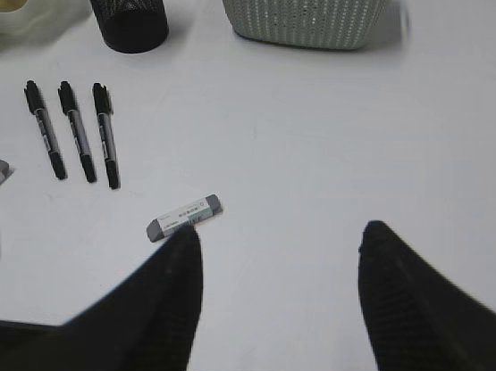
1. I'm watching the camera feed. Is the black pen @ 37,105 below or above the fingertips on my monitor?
above
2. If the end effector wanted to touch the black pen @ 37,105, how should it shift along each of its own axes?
23.7 centimeters left, then 5.2 centimeters down, then 33.1 centimeters forward
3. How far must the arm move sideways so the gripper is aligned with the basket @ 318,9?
4.5 centimeters right
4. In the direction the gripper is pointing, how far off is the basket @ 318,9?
39.6 centimeters
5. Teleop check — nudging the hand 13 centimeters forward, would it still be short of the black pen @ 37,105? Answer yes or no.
yes
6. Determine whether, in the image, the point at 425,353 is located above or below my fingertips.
below
